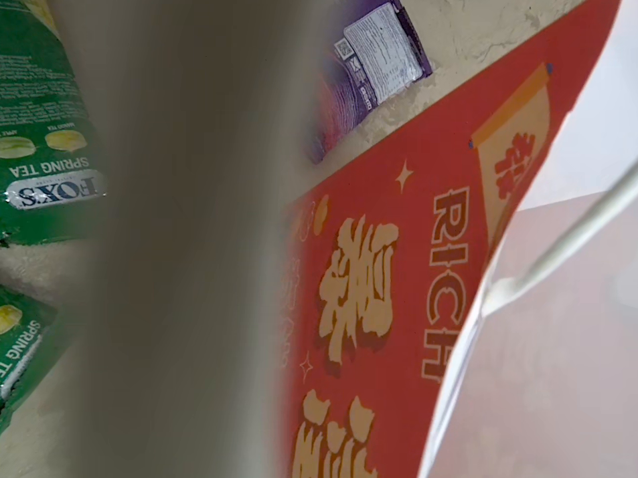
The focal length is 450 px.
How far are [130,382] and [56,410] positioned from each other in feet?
0.124

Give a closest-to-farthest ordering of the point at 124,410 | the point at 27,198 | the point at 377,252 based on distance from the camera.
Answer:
1. the point at 377,252
2. the point at 27,198
3. the point at 124,410

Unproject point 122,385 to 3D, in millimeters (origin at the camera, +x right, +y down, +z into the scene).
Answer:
(-116, 85, 294)

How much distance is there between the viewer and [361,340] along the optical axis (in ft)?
0.419

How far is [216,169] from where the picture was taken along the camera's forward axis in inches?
13.19

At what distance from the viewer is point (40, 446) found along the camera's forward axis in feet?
0.911

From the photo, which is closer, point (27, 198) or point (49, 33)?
point (27, 198)

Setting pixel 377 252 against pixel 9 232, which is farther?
pixel 9 232

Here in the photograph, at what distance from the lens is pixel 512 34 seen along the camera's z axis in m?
0.462

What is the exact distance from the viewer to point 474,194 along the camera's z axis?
102 millimetres

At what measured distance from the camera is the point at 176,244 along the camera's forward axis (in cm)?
31.8

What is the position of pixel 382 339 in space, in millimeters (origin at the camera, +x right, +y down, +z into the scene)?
(17, 25, 117)

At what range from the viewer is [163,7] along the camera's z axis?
1.120ft

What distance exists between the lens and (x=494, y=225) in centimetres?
9.2

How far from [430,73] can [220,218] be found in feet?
0.692

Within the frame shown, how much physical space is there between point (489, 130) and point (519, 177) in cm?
2.0

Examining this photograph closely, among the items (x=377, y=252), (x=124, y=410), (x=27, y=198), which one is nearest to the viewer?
(x=377, y=252)

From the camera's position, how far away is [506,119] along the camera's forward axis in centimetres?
10.2

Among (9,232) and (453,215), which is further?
(9,232)

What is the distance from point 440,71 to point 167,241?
278 mm

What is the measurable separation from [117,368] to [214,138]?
6.04 inches

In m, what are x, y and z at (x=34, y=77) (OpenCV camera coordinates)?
(-0.148, -0.079, 0.286)
